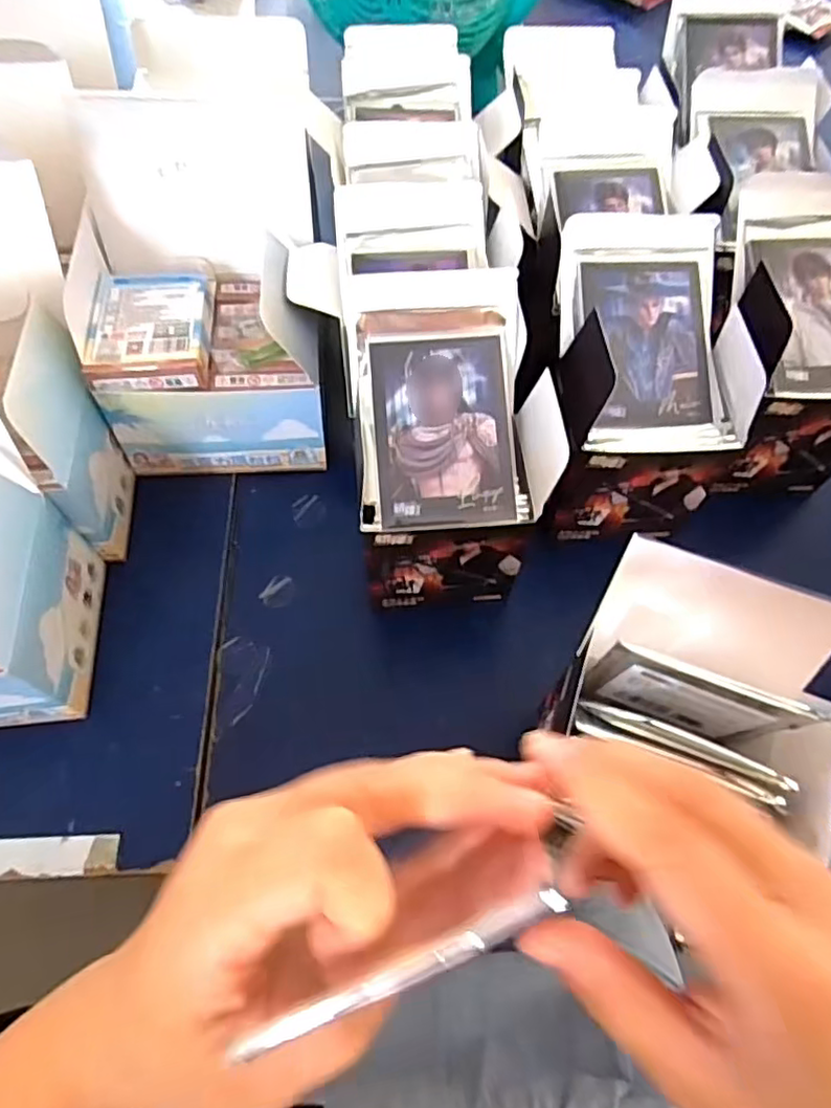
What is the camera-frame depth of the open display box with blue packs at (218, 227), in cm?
41.4
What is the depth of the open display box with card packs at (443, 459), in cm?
38.0
